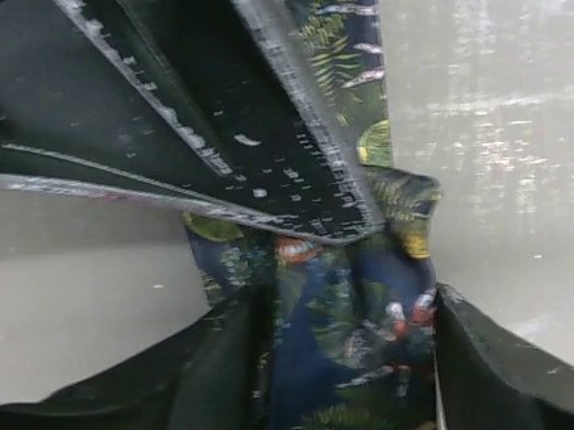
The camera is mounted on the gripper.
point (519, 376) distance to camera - 0.078 m.
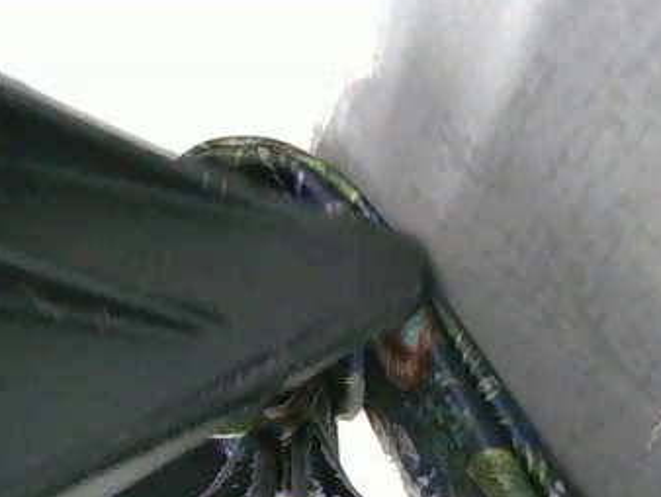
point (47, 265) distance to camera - 0.100 m.
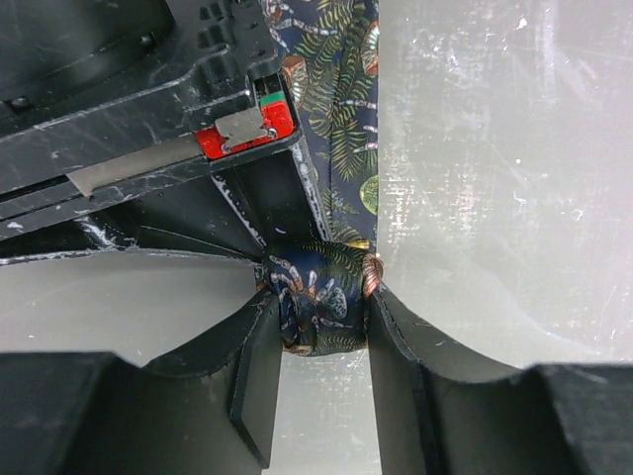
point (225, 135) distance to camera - 0.077 m.
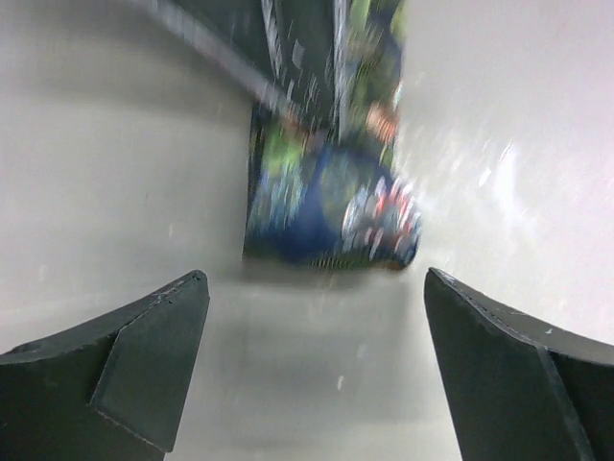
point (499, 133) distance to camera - 0.170 m.
